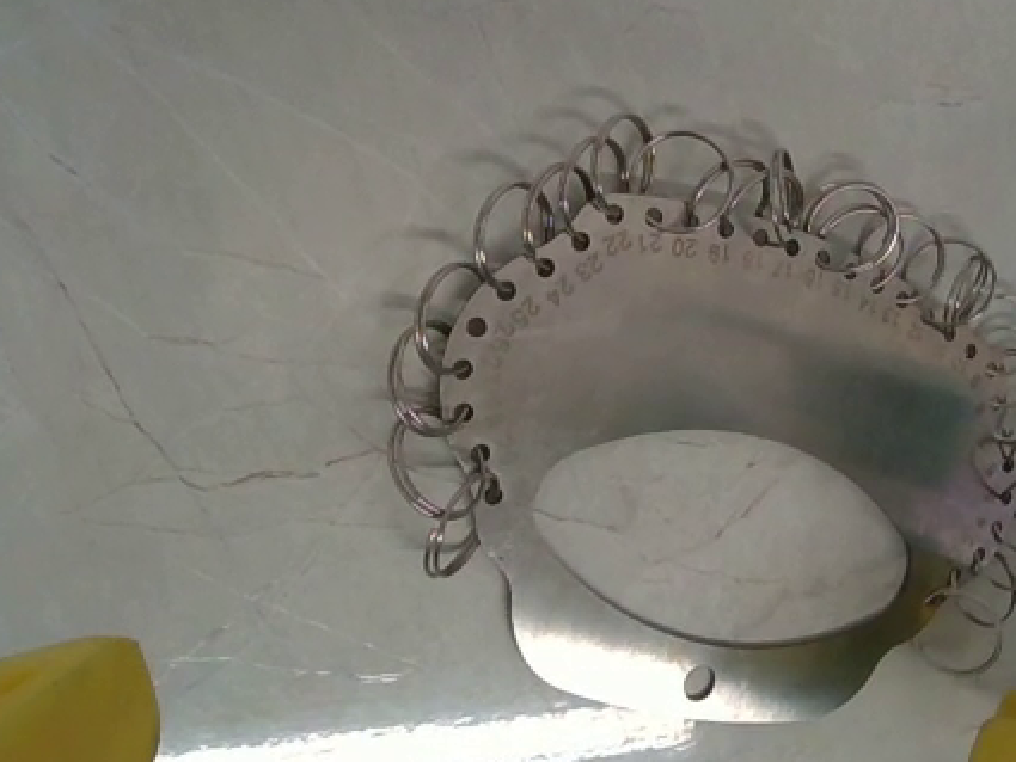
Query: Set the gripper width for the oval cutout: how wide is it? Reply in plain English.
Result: Probably around 5.0 centimeters.
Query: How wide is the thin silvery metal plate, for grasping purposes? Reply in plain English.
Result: Probably around 11.4 centimeters.
